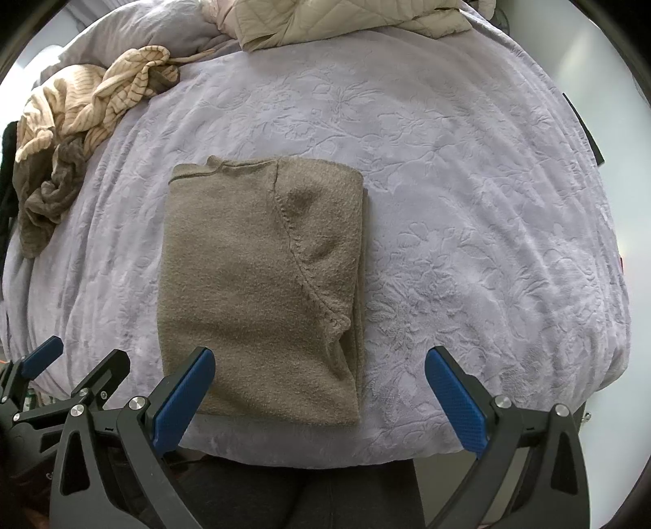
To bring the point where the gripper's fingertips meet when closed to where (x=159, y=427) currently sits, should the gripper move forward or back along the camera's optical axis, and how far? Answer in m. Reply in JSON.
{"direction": "back", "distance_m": 0.068}

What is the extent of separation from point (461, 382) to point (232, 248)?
21.5cm

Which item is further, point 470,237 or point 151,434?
point 470,237

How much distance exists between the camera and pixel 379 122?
0.925 ft

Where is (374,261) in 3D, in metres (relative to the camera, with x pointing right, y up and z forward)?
(0.055, 0.015, 0.250)

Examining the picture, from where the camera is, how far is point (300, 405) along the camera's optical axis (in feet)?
0.661

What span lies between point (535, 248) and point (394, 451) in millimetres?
291

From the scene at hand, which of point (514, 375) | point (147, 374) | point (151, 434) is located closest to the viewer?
point (151, 434)

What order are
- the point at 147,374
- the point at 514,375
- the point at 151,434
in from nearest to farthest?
1. the point at 151,434
2. the point at 514,375
3. the point at 147,374

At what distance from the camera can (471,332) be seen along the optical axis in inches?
8.79

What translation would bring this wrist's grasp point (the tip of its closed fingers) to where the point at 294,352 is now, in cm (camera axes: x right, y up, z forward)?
(-2.5, -3.2, 8.9)

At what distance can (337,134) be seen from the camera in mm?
285

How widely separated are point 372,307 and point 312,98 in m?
0.299

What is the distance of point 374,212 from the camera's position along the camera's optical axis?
261mm

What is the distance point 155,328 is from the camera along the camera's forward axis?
269 millimetres

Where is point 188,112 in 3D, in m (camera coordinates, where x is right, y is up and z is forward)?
(-0.236, 0.292, 0.330)

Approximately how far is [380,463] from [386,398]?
0.089 meters

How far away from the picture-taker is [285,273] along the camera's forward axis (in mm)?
220

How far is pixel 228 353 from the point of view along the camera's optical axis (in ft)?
0.690

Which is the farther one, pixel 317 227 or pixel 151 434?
pixel 317 227

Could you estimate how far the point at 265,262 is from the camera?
22.5 cm

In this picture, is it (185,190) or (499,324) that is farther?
(185,190)

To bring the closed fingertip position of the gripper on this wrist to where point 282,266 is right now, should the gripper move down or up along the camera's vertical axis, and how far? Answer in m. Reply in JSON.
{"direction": "up", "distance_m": 0.045}

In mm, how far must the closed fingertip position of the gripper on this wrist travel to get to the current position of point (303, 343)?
94

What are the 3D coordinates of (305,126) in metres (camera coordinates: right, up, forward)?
(-0.020, 0.199, 0.291)

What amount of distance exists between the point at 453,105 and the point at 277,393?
1.453 feet

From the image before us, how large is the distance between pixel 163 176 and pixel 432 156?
39.0cm
